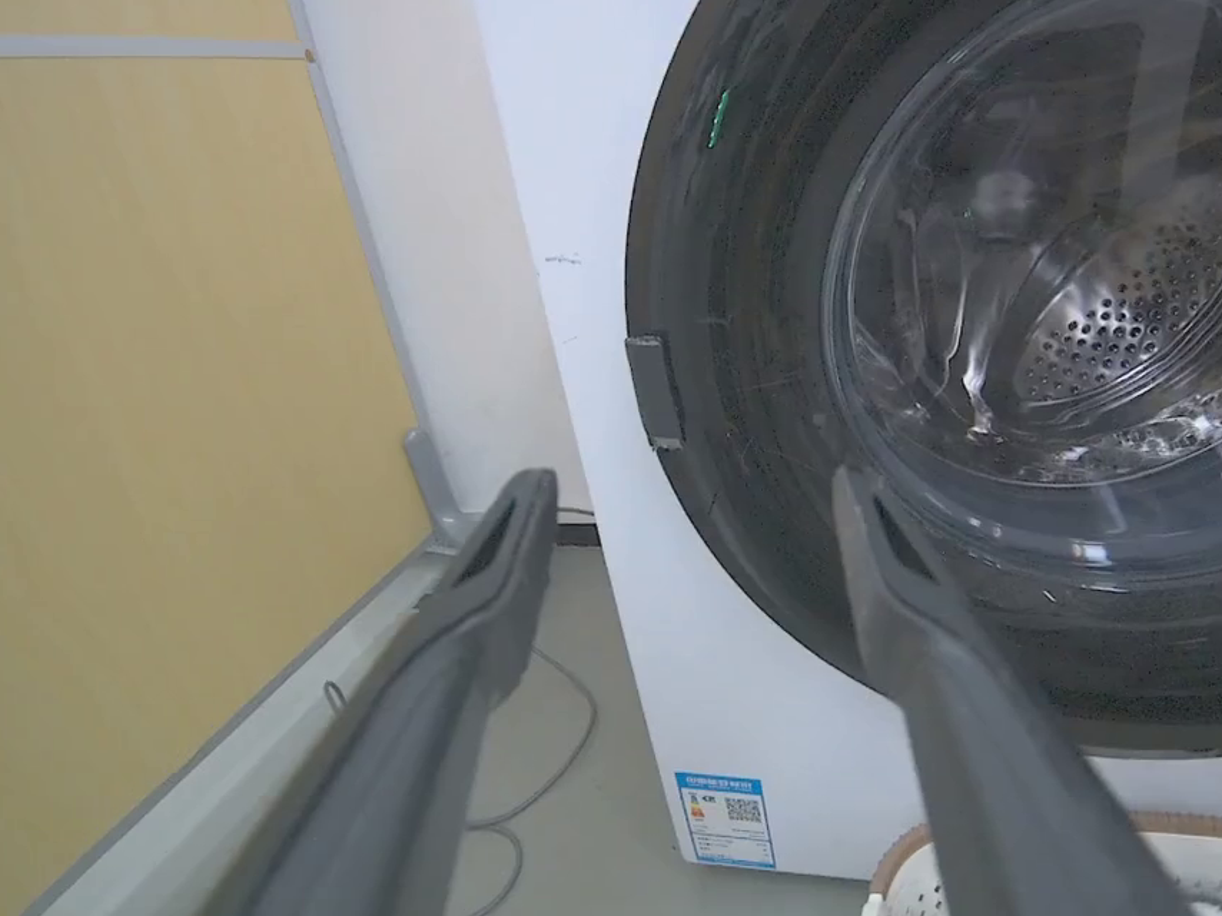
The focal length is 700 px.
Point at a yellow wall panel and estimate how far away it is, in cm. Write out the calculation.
Pixel: (86, 377)
Endpoints: (113, 57), (113, 823)
Apparent span = 823 - 57 = 766 px
True span ≈ 76.8 cm
Distance from the camera = focal length · true span / apparent span = 700 · 76.8 / 766 = 70.2 cm
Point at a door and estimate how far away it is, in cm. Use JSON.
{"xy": [730, 377], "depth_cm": 37.4}
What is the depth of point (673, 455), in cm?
38.8
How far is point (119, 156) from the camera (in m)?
0.677
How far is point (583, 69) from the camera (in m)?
0.341
